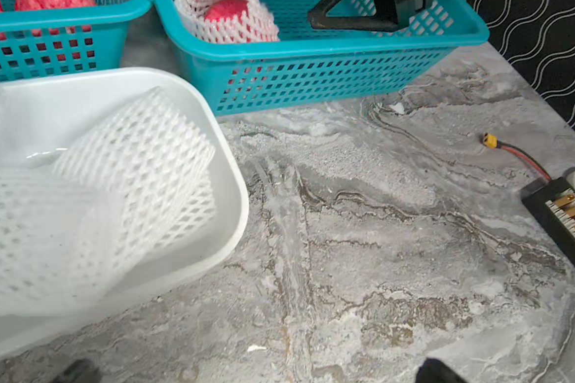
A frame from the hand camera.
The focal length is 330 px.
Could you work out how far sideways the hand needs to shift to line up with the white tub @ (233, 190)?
left by 1.9 centimetres
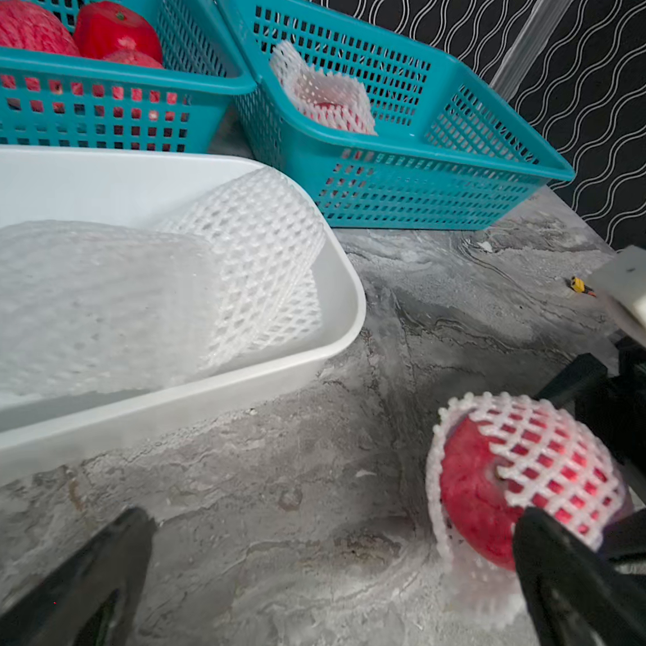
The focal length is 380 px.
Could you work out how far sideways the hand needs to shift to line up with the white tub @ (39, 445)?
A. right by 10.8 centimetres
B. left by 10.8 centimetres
B. left by 10.8 centimetres
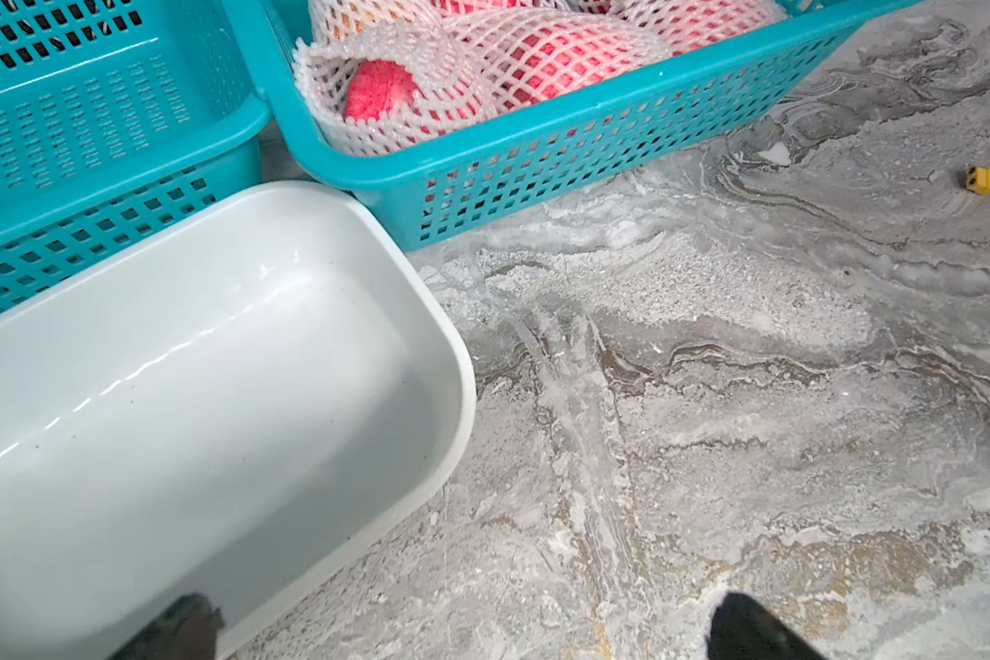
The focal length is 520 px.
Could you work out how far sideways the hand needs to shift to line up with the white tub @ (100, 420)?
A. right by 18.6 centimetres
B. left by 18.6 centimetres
B. left by 18.6 centimetres
